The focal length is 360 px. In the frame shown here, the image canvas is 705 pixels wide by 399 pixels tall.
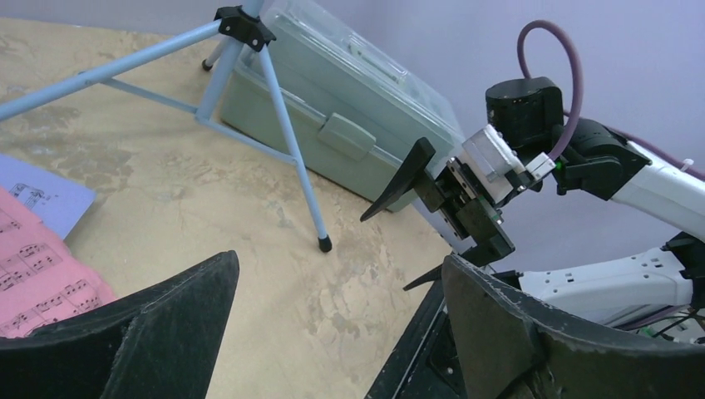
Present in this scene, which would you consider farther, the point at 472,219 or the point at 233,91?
the point at 233,91

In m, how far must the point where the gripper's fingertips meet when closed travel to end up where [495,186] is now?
0.216

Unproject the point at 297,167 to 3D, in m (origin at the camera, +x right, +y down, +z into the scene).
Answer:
(-0.082, -0.046, 0.494)

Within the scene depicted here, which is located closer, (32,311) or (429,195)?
(32,311)

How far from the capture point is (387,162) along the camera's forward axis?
0.651 m

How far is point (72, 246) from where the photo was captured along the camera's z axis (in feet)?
1.171

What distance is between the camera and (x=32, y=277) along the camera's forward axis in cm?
29.8

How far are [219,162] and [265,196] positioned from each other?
0.288 ft

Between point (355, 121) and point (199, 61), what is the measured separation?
34.8 cm

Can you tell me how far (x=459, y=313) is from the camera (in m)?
0.123

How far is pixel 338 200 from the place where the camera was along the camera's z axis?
67.8 centimetres

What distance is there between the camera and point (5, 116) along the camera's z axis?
1.128 ft

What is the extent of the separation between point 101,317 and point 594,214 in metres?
0.843

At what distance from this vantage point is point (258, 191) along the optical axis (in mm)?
567

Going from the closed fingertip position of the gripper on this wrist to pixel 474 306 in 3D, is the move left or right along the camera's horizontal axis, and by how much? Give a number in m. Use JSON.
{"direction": "right", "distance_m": 0.043}

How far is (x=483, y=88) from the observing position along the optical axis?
759 mm

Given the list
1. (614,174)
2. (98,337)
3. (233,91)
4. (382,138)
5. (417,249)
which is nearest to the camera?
(98,337)

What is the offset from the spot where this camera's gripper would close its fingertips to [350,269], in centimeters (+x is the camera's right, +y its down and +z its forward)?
(-0.3, 8.6, 42.8)

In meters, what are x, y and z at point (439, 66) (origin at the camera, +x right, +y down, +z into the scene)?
(0.181, -0.295, 0.787)

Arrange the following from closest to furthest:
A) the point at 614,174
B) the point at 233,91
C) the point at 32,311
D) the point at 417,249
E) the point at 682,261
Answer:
the point at 32,311 < the point at 614,174 < the point at 682,261 < the point at 233,91 < the point at 417,249

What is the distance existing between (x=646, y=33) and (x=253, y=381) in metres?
0.809

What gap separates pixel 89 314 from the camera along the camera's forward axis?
82mm

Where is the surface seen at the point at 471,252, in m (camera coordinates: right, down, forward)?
(0.113, 0.050, 0.352)

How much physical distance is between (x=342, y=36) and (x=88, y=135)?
40.8 cm

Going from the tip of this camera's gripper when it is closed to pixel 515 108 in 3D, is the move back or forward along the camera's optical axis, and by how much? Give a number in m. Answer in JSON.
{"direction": "forward", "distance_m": 0.205}

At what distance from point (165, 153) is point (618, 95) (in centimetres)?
77.6
